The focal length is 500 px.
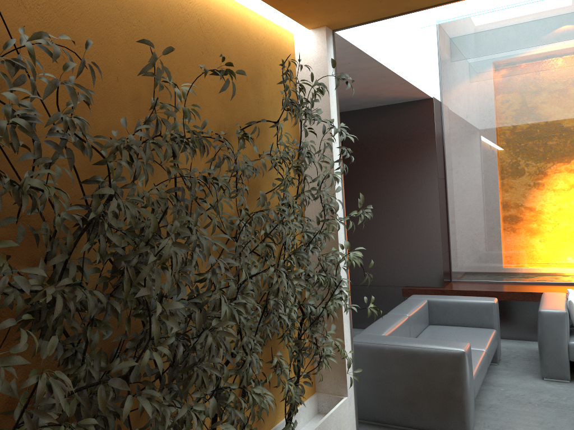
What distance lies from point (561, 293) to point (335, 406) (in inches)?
127

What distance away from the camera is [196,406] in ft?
5.80

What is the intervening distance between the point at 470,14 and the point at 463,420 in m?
4.28

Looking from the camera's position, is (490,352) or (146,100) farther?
(490,352)

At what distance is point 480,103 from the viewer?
252 inches

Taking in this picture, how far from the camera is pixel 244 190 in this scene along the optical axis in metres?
2.67

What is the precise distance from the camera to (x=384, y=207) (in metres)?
6.59

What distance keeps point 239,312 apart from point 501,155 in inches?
211

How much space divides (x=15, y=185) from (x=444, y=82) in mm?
6175

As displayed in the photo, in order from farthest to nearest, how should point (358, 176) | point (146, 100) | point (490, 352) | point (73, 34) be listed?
point (358, 176)
point (490, 352)
point (146, 100)
point (73, 34)

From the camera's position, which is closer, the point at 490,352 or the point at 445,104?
the point at 490,352

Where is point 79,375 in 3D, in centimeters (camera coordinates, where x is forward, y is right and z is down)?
(161, -67, 52)

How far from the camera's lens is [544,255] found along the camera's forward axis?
613 centimetres

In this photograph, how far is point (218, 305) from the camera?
1892 mm

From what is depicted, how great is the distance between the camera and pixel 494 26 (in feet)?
20.6

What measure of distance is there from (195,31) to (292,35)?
1127mm

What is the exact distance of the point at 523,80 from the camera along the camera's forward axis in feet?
20.2

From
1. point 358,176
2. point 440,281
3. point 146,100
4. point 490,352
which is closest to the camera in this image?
point 146,100

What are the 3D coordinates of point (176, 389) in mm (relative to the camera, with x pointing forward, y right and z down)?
(1960, -437, 689)

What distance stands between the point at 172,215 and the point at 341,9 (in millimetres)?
1777

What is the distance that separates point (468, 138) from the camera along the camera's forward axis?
6.49 m

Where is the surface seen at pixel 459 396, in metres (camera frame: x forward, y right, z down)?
(3.56, 1.23, 1.30)
